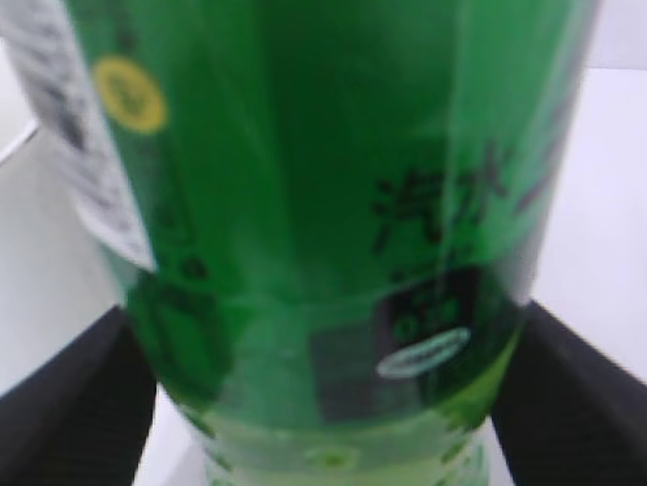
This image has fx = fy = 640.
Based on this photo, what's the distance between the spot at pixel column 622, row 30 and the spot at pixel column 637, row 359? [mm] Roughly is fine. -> 165 millimeters.
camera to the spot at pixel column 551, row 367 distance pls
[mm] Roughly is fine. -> 92 millimeters.
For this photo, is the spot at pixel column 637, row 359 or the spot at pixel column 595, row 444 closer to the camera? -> The spot at pixel column 595, row 444.
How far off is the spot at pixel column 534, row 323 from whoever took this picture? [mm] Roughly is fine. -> 104 millimeters.
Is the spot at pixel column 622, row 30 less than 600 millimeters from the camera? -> Yes.
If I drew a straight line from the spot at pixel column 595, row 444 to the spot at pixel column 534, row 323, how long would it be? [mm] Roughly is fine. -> 28 millimeters.
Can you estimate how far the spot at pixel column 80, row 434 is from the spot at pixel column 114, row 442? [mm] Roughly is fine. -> 13 millimeters.
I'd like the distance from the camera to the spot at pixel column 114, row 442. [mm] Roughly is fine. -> 104 millimeters.
